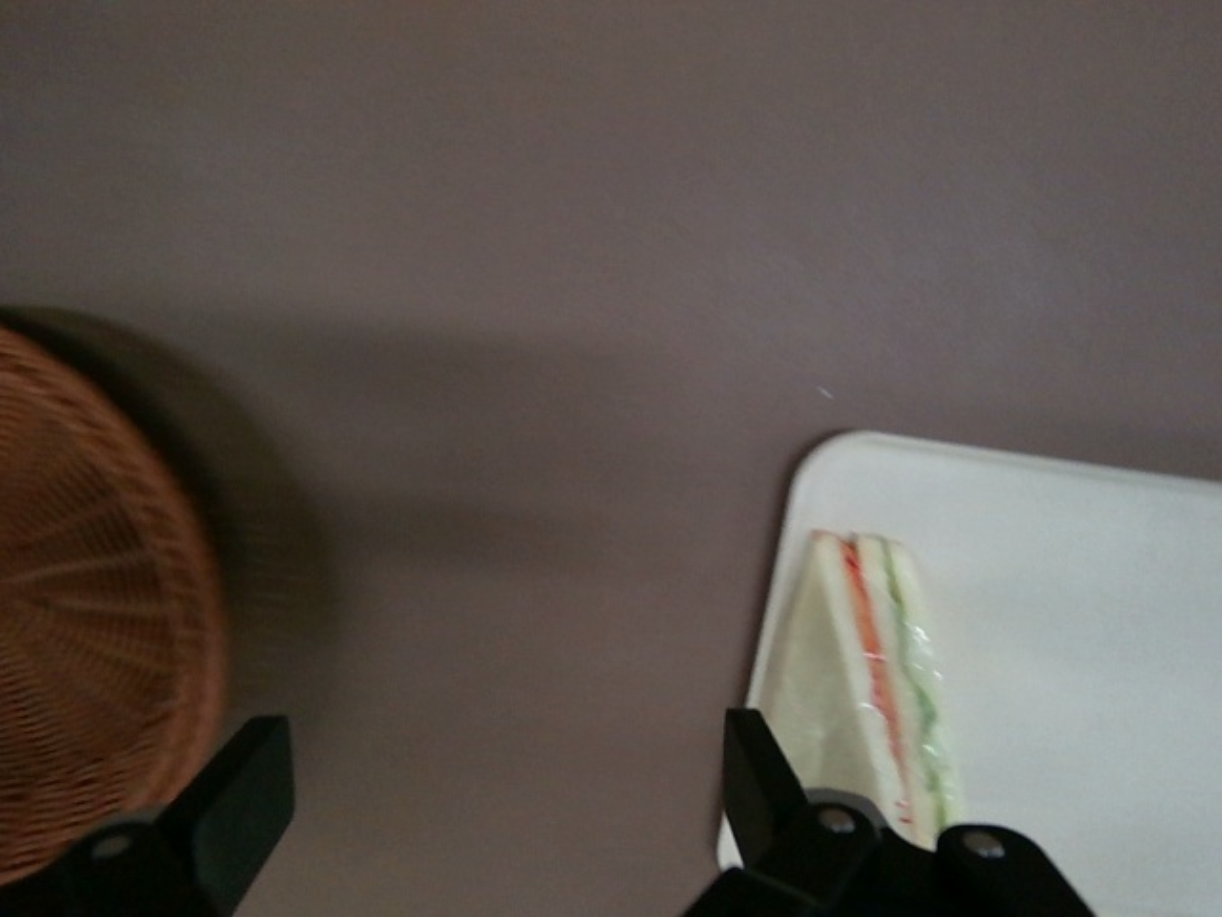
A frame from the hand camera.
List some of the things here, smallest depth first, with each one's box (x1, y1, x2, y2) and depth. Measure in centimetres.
wrapped sandwich: [760, 531, 959, 846]; 32.1 cm
white tray: [747, 434, 1222, 917]; 37.1 cm
brown wicker basket: [0, 329, 225, 883]; 37.1 cm

